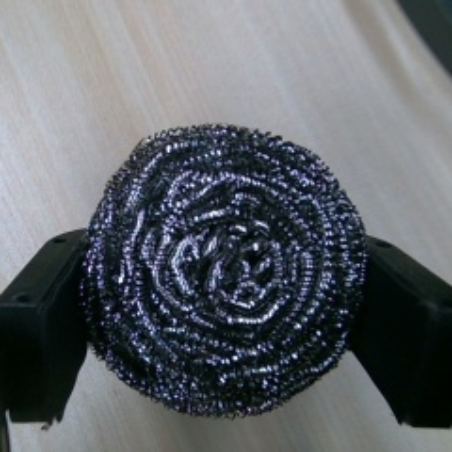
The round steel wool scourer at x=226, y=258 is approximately 0.048m in width.
